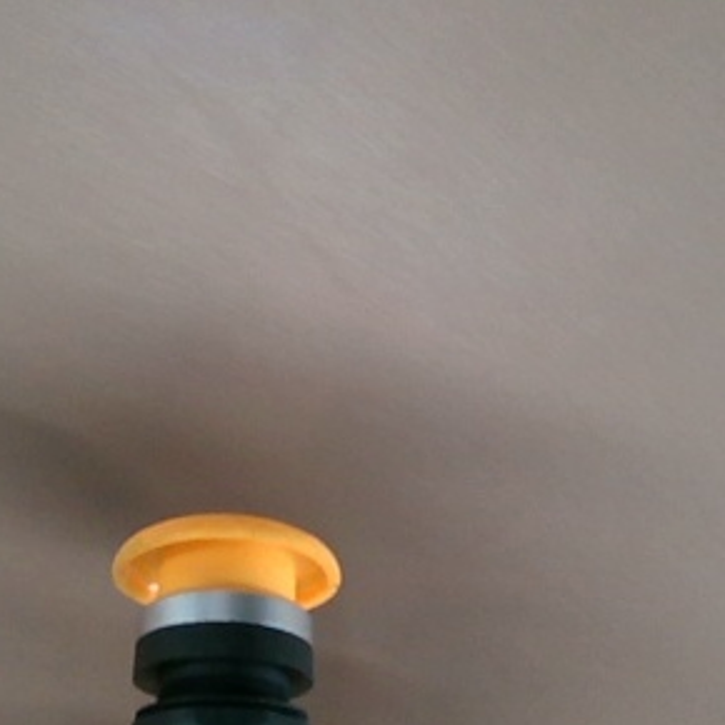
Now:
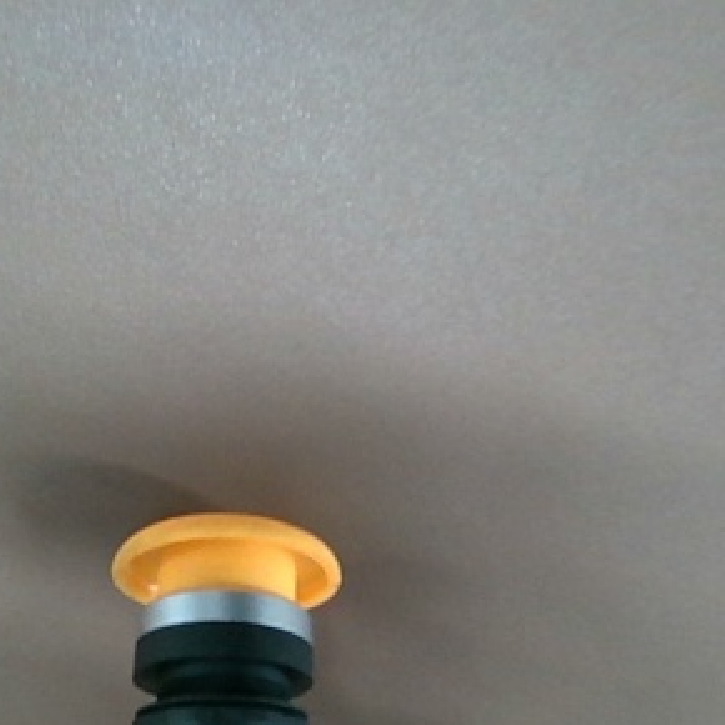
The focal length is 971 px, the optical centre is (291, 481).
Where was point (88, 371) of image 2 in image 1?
out of view
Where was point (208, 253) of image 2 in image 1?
[678, 646]
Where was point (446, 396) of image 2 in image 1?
out of view
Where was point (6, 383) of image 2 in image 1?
out of view
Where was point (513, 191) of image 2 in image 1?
out of view
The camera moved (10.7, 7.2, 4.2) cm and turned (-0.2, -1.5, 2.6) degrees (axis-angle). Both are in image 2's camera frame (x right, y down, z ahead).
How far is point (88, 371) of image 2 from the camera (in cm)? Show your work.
Same point in image 1: out of view, so can't triangulate
Estimated depth ~ 17.3 cm
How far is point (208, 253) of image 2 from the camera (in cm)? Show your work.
Same point in image 1: (678, 646)
Lens distortion: small
Corrected for the turn = (678, 646) rotated by (0.2, 1.5, -2.6) degrees = (715, 626)
Parallax in x = 715 - 208 = 507 px
Pixels from centre = 715 - 291 = 424 px
Depth = (focal length * move right - pixels from centre * move ahead) / parallax = (971 * 10.7 - 424 * 4.2) / 507 = (10389.7 - 1780.8) / 507 = 8608.9 / 507 = 17.0 cm
